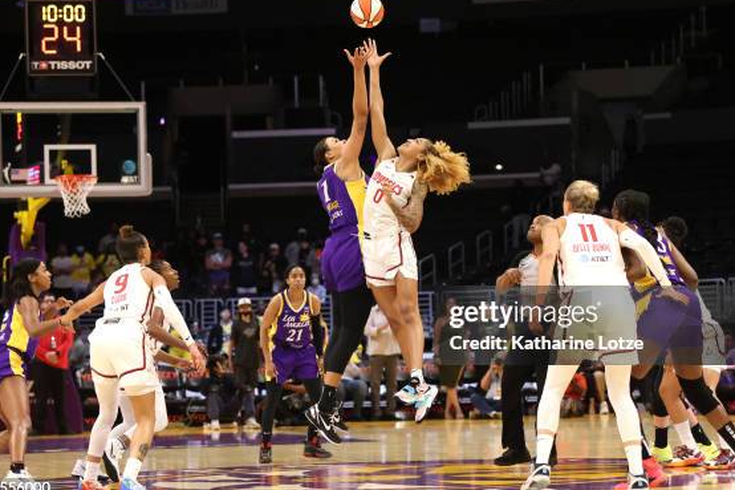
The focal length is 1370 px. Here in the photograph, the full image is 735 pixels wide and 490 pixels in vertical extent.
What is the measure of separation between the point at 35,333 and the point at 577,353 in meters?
4.36

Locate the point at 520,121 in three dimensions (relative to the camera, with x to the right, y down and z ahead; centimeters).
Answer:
(376, -302, 3353)

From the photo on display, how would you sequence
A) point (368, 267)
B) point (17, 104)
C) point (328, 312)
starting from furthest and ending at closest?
point (328, 312) > point (17, 104) > point (368, 267)

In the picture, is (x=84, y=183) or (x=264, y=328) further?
(x=84, y=183)

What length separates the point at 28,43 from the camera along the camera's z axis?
19.1 metres

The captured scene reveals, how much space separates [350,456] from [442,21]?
25.9m

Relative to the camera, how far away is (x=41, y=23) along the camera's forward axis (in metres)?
19.3

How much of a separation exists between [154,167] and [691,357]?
25165mm

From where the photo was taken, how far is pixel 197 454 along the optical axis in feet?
48.2

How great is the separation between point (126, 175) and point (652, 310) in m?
11.1

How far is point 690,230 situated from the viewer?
27687 millimetres

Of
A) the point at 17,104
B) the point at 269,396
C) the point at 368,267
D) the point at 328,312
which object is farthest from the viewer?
the point at 328,312

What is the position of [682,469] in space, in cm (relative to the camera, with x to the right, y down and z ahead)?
(264, 188, 1150)

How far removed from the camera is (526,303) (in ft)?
39.8

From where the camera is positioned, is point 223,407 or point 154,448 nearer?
point 154,448

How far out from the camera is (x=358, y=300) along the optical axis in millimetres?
10136

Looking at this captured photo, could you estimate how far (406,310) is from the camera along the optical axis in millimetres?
9974

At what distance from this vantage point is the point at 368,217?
1000 centimetres

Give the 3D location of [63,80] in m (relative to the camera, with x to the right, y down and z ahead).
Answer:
(-4.56, -2.46, 20.43)

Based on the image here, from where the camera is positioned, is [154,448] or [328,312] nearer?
[154,448]

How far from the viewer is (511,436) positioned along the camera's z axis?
12167 millimetres

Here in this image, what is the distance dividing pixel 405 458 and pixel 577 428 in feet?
16.3

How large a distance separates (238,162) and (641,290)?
79.0ft
